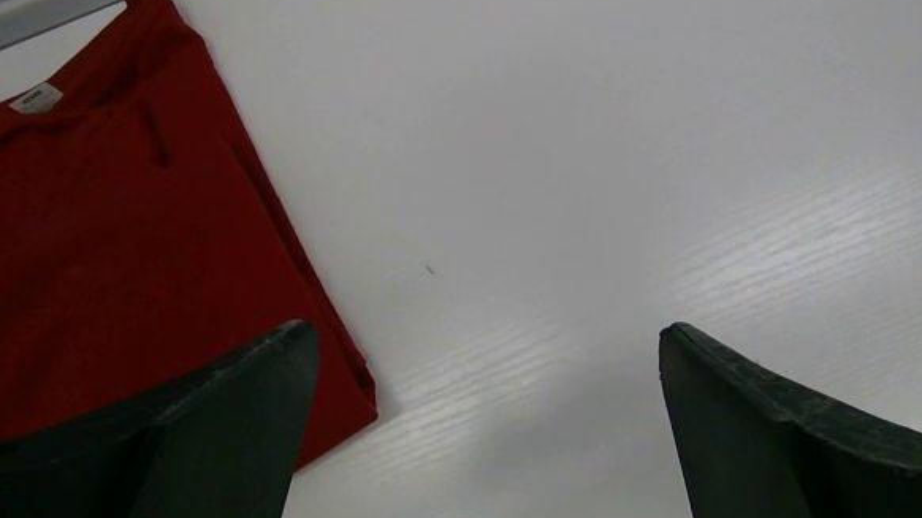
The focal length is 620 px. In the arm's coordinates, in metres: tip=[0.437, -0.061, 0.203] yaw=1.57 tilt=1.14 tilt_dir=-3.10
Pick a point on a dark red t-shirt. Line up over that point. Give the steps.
Dark red t-shirt: at (152, 254)
Spot straight below the gripper: (533, 381)
Offset right in the picture: about -0.197 m
Offset up in the picture: about 0.066 m
Picture right, in the arm's axes = (cos(yaw), sin(yaw)) = (cos(1.57), sin(1.57)) = (0.001, 1.000)
Picture up, in the arm's axes = (-sin(yaw), cos(yaw)) = (-1.000, 0.001)
Move = offset right * picture right + offset up * picture up = -0.197 * (0.001, 1.000) + 0.066 * (-1.000, 0.001) = (-0.066, -0.197) m
Target = tip + move = (0.437, -0.061) + (-0.066, -0.197) = (0.371, -0.258) m
Length of the move = sqrt((-0.066)^2 + (-0.197)^2) = 0.208 m
Lined up before moving (within 0.02 m)? 0.208 >= 0.02, so no
